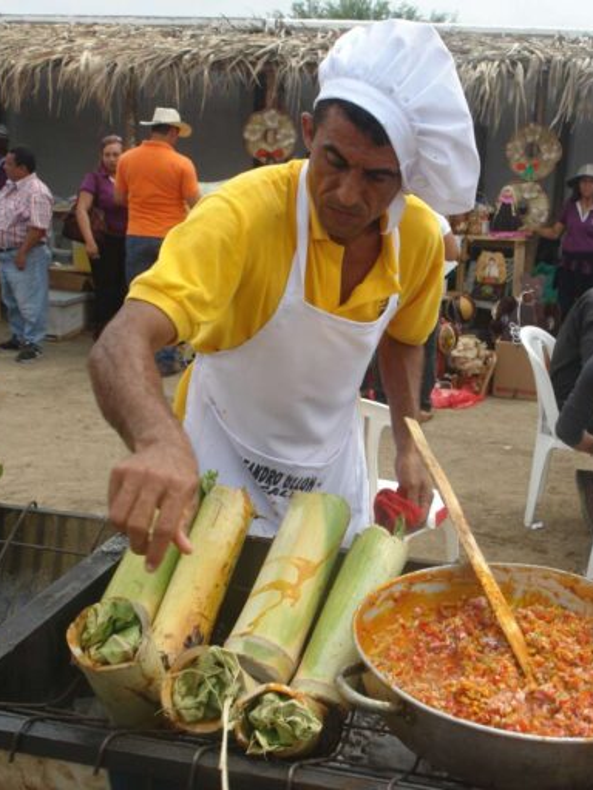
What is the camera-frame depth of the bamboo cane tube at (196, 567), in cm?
154.6
